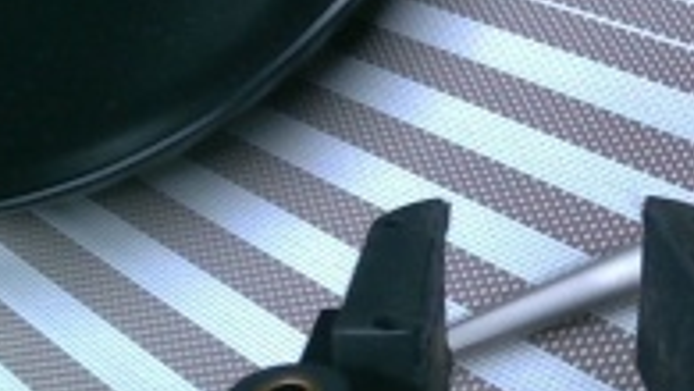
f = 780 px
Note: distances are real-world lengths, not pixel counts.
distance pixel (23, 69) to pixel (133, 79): 4 cm
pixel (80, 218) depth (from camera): 22 cm
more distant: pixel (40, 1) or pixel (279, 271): pixel (40, 1)
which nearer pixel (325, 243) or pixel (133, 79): pixel (325, 243)
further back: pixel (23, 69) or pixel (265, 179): pixel (23, 69)
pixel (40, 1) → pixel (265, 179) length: 11 cm
